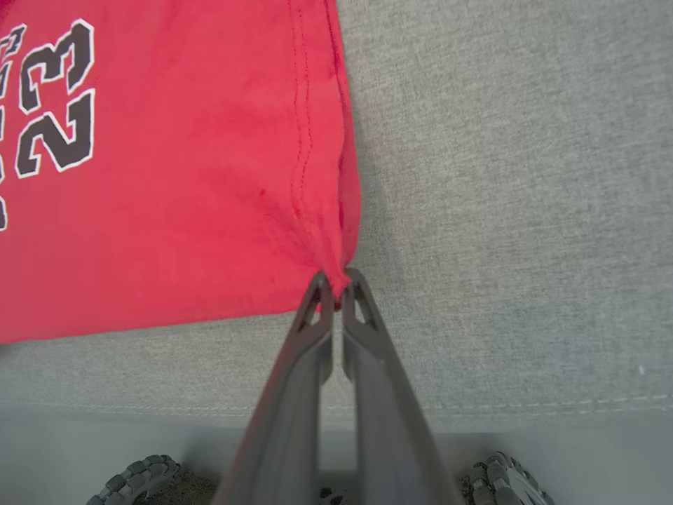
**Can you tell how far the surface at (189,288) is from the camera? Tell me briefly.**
From the viewpoint of this photo, the surface at (189,288) is 0.16 m away.

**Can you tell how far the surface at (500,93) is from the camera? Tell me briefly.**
From the viewpoint of this photo, the surface at (500,93) is 0.13 m away.

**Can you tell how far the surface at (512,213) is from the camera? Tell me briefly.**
From the viewpoint of this photo, the surface at (512,213) is 0.13 m away.

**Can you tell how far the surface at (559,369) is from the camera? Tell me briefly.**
From the viewpoint of this photo, the surface at (559,369) is 0.13 m away.

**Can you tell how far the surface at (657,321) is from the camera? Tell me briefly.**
From the viewpoint of this photo, the surface at (657,321) is 0.12 m away.

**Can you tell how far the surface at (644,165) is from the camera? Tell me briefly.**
From the viewpoint of this photo, the surface at (644,165) is 0.12 m away.

